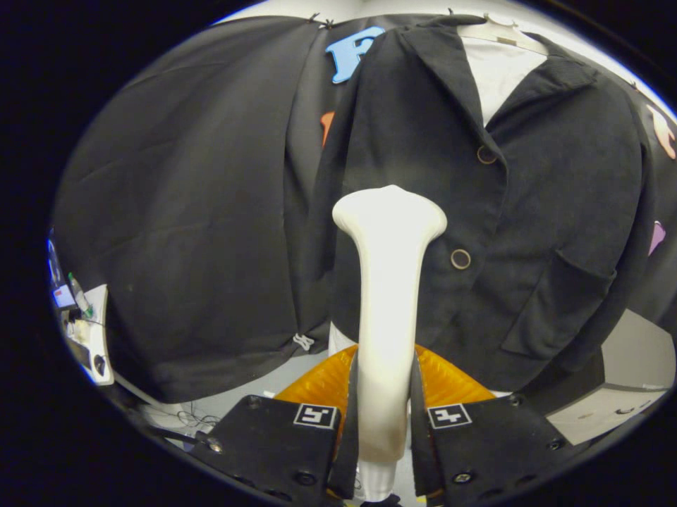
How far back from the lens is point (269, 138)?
70.4cm
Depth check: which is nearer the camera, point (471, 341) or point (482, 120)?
Point (482, 120)
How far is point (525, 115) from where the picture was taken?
11.7cm
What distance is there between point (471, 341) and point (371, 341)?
17.5cm
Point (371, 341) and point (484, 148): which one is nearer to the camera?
Point (371, 341)
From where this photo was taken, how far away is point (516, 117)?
12.5cm
